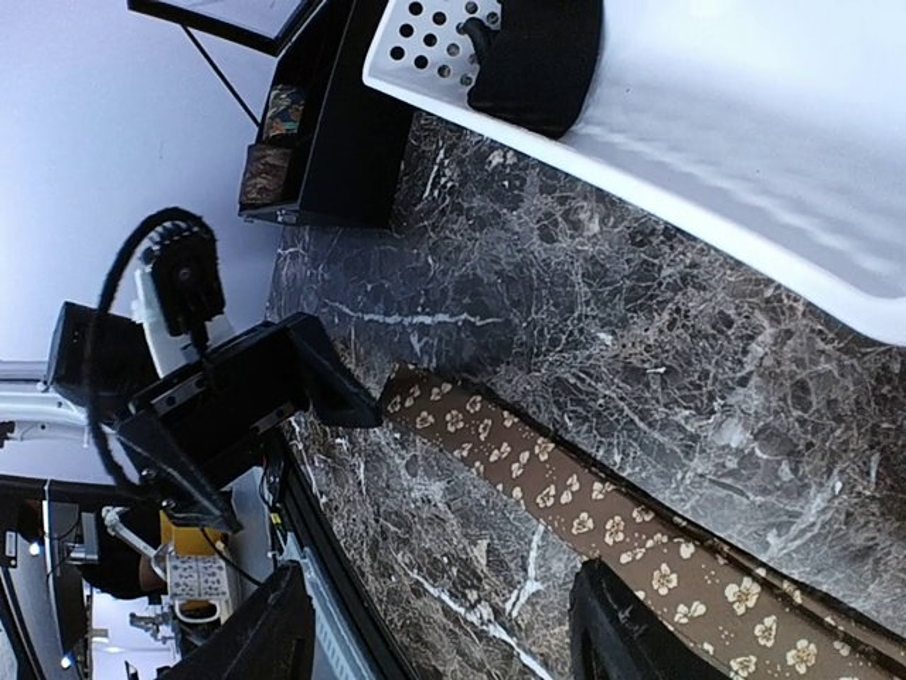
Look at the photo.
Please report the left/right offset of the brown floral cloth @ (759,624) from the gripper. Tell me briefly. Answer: Roughly 0.103 m right.
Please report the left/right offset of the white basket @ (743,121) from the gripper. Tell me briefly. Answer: Roughly 0.112 m right.
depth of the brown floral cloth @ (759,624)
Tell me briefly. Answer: The brown floral cloth @ (759,624) sits about 0.115 m away.
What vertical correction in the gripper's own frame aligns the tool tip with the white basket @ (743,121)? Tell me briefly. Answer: It's 0.099 m up in the gripper's frame.
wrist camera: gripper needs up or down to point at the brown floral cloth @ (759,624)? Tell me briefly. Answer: Down.
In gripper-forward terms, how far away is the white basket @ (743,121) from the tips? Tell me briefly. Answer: The white basket @ (743,121) is 0.102 m ahead.
